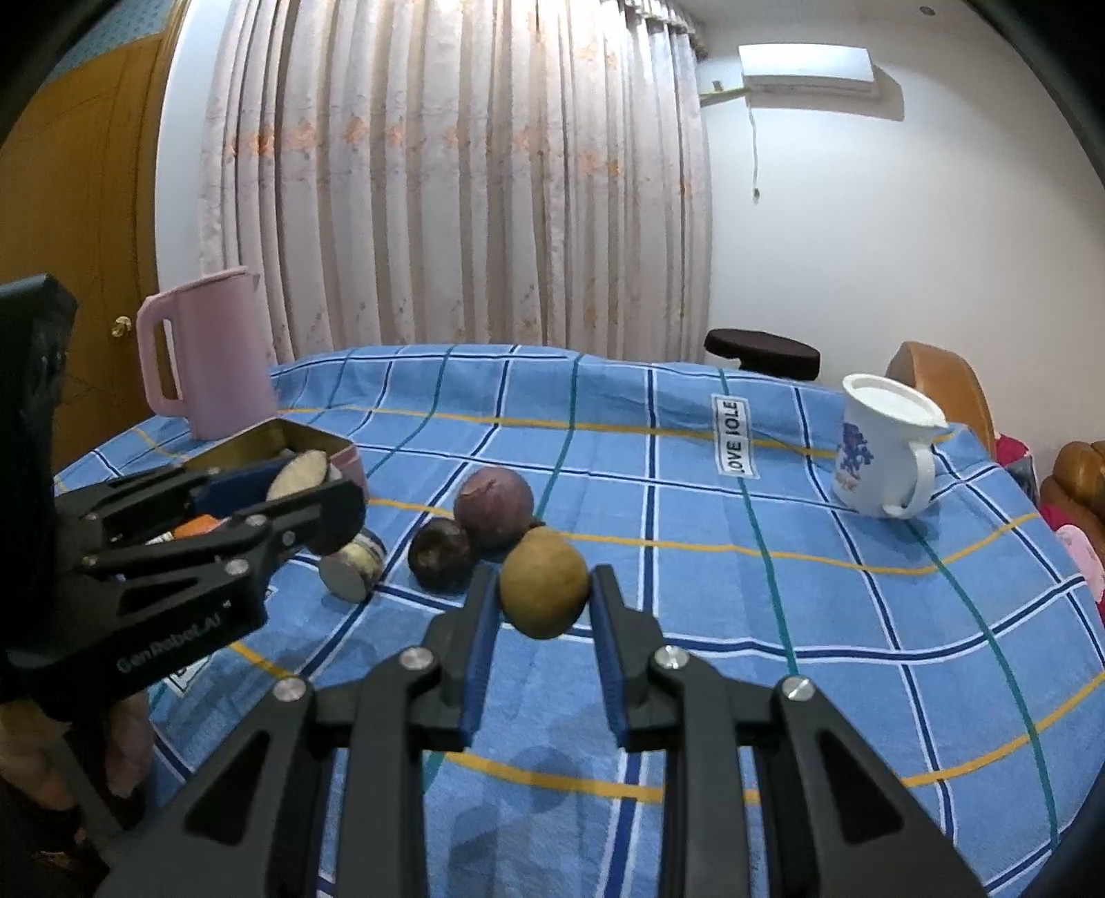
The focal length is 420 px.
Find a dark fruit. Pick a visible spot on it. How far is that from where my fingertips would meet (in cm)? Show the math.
Where the fingertips would meet: at (543, 589), depth ~ 12.9 cm
Dark fruit: at (439, 556), depth ~ 22.2 cm
Forward = object depth - fingertip depth = 22.2 - 12.9 = 9.3 cm
Right of the fingertips ~ -5.6 cm
Down from the fingertips ~ 0.9 cm
Distance = sqrt(forward**2 + right**2 + down**2) = sqrt(9.3**2 + (-5.6)**2 + 0.9**2) = 10.9 cm
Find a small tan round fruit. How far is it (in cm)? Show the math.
Position in the image: (543, 578)
Opposite edges: (511, 622), (575, 548)
Span in pixels = sqrt((575 - 511)**2 + (622 - 548)**2) = 98 px
True span ~ 2.7 cm
Distance from the camera = focal length * true span / span in pixels = 420 * 2.7 / 98 = 11.6 cm
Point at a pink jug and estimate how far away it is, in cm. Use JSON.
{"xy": [228, 394], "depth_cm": 42.7}
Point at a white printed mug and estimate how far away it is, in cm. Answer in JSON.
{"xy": [884, 475], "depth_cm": 24.8}
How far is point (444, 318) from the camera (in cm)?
131.4
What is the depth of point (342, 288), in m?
1.04
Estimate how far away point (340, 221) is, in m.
0.94
